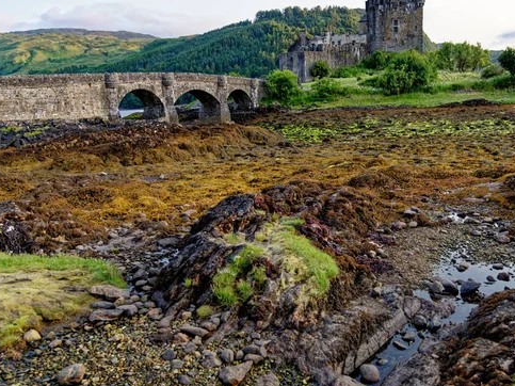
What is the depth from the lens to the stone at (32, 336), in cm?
703.9
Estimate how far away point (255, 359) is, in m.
6.602
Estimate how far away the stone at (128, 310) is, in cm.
794.1
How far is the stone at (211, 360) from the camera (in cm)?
652.3
